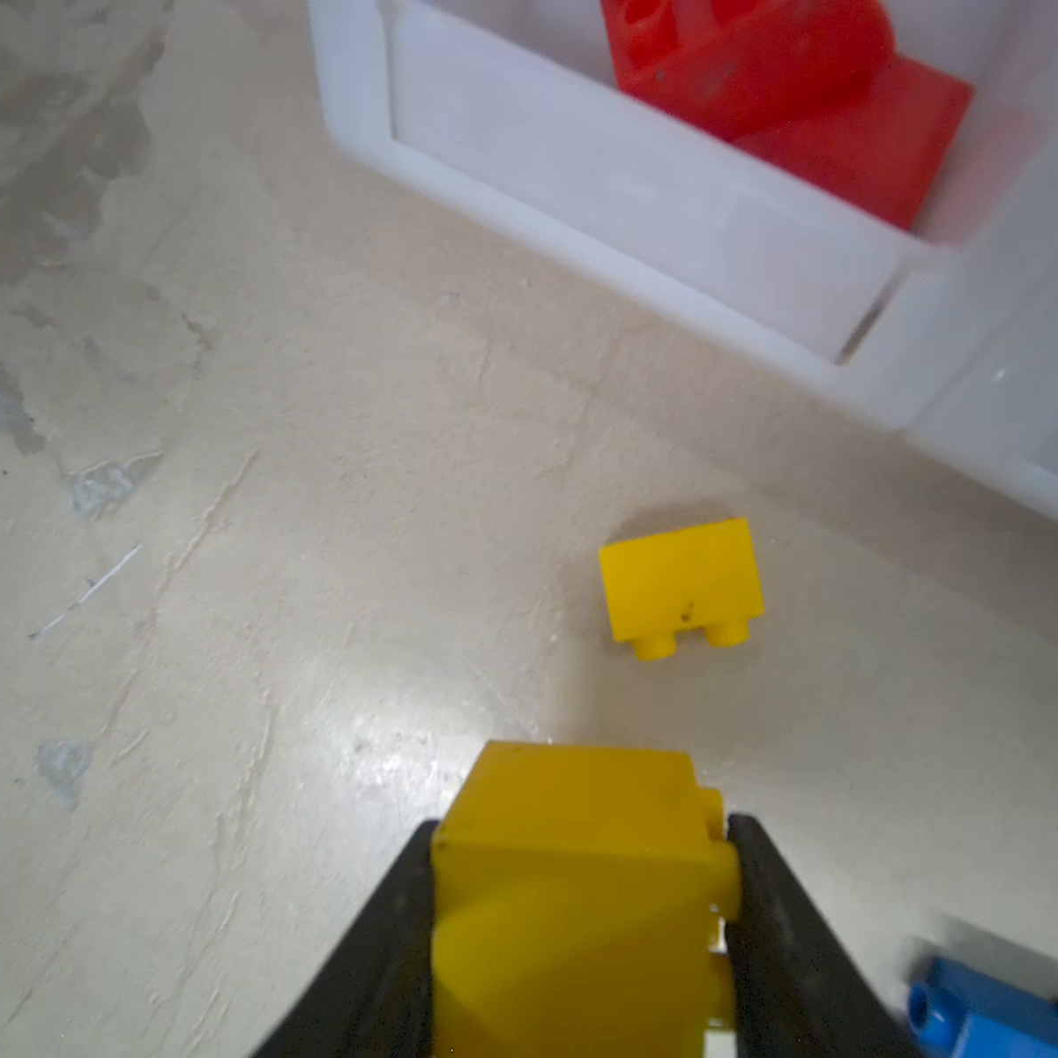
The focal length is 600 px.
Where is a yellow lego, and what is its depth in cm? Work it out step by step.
Position in the image: (681, 582)
Edges: (608, 605), (758, 577)
Size in pixels = √((758 - 608)² + (605 - 577)²) = 153 px
Physical size ≈ 3.1 cm
Distance from the camera = focal length × physical size / size in pixels = 600 × 3.1 / 153 = 12.2 cm
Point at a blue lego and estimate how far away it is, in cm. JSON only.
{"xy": [975, 1016], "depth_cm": 11.8}
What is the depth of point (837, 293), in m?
0.095
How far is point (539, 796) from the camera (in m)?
0.093
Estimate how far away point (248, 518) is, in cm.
15.1
